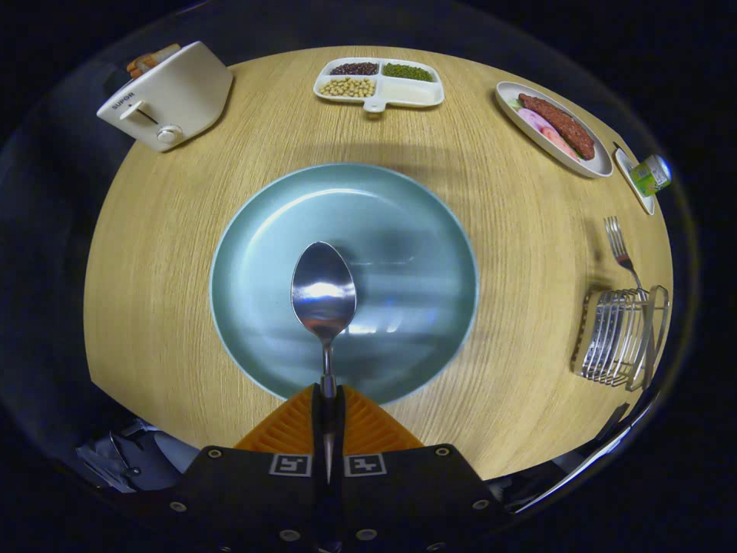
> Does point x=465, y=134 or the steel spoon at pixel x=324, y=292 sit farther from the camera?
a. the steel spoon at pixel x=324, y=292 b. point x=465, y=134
b.
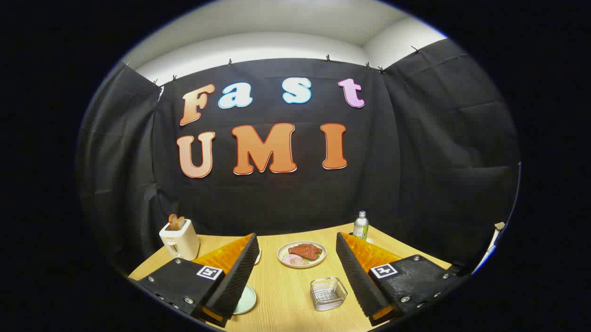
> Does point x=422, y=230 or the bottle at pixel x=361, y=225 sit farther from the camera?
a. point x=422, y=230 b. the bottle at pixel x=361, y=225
a.
